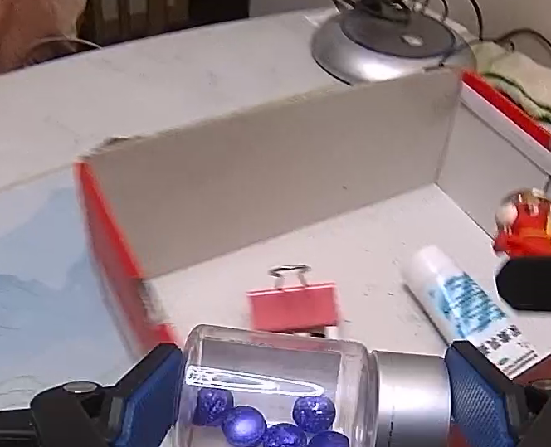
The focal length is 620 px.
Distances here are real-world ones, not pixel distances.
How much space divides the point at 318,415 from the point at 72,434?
0.061m

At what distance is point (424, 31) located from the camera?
64.2 cm

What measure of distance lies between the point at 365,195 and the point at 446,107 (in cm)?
8.9

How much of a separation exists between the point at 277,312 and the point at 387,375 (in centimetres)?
22.9

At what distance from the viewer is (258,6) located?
122.7 cm

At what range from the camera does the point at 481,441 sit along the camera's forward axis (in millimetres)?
113

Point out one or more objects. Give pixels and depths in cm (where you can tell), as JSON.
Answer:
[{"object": "red box", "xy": [109, 235], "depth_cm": 28.5}, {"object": "pink binder clip", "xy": [292, 306], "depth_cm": 35.8}, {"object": "clear jar", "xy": [275, 422]}, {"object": "glue stick", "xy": [466, 310], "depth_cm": 36.4}, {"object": "toy", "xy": [529, 231], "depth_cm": 19.2}, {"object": "desk lamp", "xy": [379, 53], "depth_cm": 59.7}]

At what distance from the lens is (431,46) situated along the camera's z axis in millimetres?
618

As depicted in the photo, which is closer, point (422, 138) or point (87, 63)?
point (422, 138)

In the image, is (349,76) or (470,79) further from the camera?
(349,76)

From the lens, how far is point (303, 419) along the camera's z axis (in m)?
0.131

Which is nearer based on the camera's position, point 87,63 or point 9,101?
point 9,101

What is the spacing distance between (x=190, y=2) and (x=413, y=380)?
2.508 metres

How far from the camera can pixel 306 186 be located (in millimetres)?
421

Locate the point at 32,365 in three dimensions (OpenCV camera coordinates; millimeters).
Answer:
(-146, 85, 347)

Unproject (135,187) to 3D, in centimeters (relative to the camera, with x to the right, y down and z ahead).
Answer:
(-8.0, -2.0, 34.9)

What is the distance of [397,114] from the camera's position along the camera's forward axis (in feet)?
1.389

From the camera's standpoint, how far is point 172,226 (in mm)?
381
